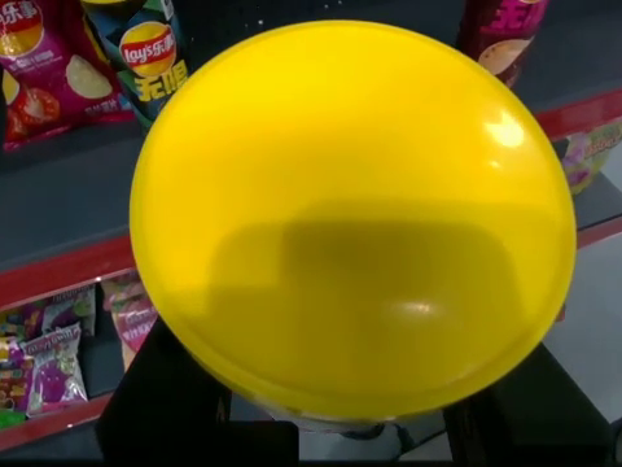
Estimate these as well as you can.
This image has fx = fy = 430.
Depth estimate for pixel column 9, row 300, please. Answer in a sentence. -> Pixel column 9, row 300 has a depth from the camera of 15.7 inches.
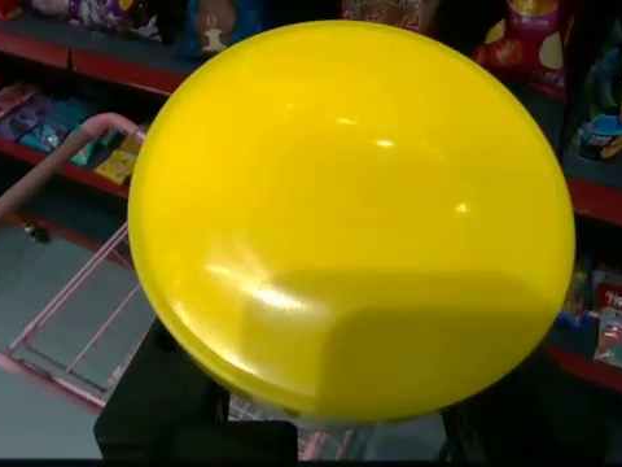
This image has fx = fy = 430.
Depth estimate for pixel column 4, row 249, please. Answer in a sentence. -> Pixel column 4, row 249 has a depth from the camera of 65.4 inches.
